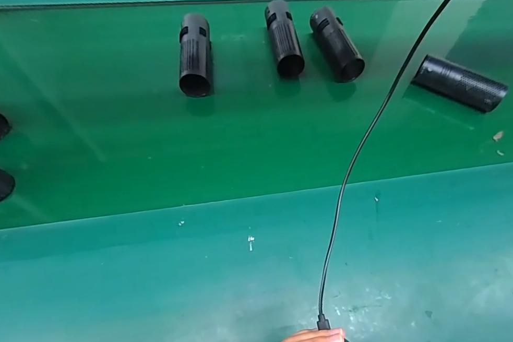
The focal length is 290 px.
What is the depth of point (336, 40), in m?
0.582
